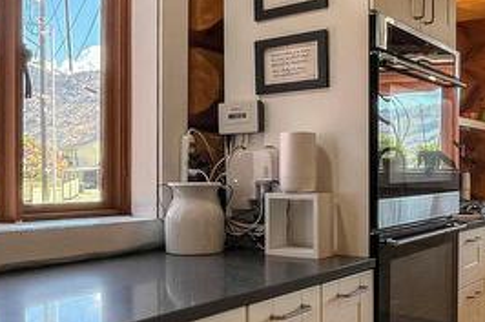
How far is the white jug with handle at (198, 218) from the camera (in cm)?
183.4
